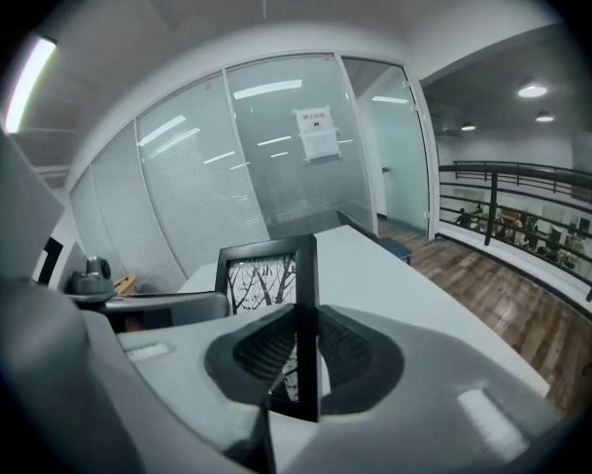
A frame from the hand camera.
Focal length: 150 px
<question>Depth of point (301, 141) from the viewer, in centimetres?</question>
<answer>Roughly 122 cm</answer>
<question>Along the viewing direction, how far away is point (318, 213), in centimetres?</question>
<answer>Roughly 146 cm</answer>
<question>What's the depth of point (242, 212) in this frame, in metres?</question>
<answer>Roughly 1.39 m</answer>
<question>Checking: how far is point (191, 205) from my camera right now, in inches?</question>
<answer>Roughly 52 in</answer>
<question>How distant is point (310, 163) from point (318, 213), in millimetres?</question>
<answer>Roughly 498 mm</answer>
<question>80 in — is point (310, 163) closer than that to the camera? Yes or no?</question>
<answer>Yes</answer>
